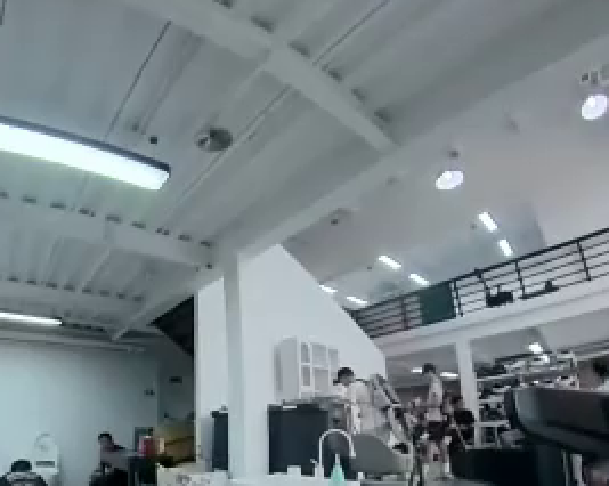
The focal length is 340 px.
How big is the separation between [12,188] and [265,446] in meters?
2.846

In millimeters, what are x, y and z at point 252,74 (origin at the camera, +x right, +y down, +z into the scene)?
(-202, -812, 1692)

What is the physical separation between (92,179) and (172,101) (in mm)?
875

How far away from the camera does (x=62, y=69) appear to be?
149.6cm

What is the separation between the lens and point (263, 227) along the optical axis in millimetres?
2881

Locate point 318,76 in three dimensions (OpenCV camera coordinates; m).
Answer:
(0.105, -0.842, 1.858)

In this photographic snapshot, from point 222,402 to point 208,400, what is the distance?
15.6cm

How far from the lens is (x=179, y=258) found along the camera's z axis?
10.094ft

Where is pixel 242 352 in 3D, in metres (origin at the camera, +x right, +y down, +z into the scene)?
(-0.453, 0.851, 2.632)

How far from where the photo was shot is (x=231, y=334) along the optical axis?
2.771 meters

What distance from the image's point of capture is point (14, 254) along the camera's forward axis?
8.874ft

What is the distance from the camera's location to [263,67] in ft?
5.399

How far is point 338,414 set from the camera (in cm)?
246.3

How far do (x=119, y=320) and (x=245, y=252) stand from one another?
2.771 metres

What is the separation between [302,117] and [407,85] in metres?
0.634

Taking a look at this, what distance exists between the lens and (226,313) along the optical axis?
2.876 meters

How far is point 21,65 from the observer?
4.500 ft
